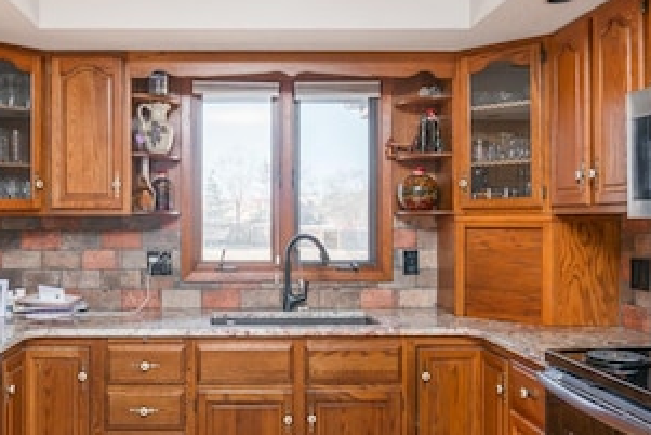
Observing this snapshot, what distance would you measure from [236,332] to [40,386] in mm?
884

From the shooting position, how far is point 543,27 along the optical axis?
2.97 m

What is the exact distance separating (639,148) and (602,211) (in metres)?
0.38

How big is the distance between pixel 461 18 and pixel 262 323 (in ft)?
5.51

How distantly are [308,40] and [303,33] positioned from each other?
0.36 ft

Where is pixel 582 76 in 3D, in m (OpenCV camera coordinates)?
(1.02, -0.57, 2.82)

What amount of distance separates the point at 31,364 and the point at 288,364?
112 centimetres

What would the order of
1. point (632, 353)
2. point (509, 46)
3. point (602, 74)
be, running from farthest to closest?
point (509, 46)
point (602, 74)
point (632, 353)

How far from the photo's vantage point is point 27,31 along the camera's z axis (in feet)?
9.07

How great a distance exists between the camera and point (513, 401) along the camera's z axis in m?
2.67

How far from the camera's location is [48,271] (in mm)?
3323

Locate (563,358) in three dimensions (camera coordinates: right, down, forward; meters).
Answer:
(0.75, 0.45, 2.21)

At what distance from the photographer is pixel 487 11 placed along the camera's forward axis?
2.79 metres

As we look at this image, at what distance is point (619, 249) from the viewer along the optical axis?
3111 mm

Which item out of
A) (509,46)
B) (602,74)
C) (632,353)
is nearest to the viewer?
(632,353)

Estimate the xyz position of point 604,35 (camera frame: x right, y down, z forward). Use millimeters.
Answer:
(1052, -696, 2683)

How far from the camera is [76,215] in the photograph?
3125 mm

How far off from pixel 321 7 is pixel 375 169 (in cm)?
99

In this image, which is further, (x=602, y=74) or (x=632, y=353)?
(x=602, y=74)

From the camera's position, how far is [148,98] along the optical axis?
3232 millimetres

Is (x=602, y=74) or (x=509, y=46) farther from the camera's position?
(x=509, y=46)

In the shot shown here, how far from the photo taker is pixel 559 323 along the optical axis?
3.05 meters
